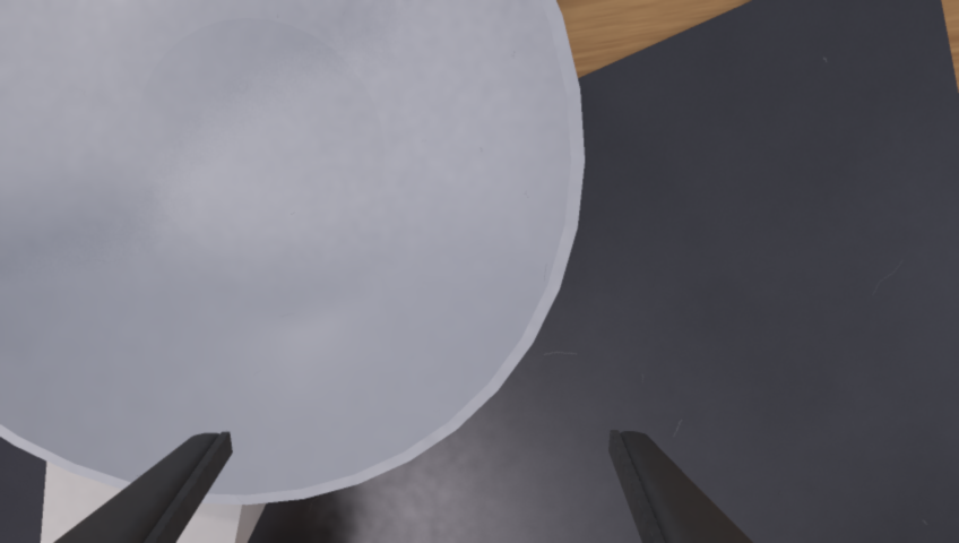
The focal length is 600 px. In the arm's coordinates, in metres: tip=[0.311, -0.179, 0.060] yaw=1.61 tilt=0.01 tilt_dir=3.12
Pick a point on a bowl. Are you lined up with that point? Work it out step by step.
Bowl: at (275, 227)
Going straight down, the gripper lands at: (442, 283)
Gap right in the picture ≈ -0.053 m
Gap up in the picture ≈ 0.012 m
Picture right, in the arm's axes = (cos(yaw), sin(yaw)) = (cos(1.61), sin(1.61)) = (-0.039, 0.999)
Picture up, in the arm's axes = (-sin(yaw), cos(yaw)) = (-0.999, -0.039)
Move = gap right × picture right + gap up × picture up = -0.053 × (-0.039, 0.999) + 0.012 × (-0.999, -0.039) = (-0.010, -0.053) m
New position = tip + move = (0.311, -0.179) + (-0.010, -0.053) = (0.301, -0.232) m
Distance to move = √((-0.010)² + (-0.053)²) = 0.054 m
Lined up (within 0.02 m)? 0.054 ≥ 0.02, so no
